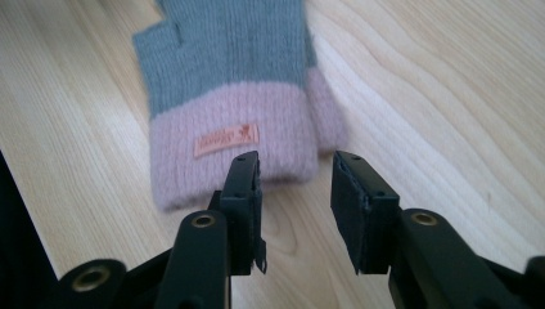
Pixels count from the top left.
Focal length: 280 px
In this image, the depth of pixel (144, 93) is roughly 18 centimetres.
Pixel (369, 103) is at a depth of 17 centimetres.
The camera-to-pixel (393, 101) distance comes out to 17 centimetres.
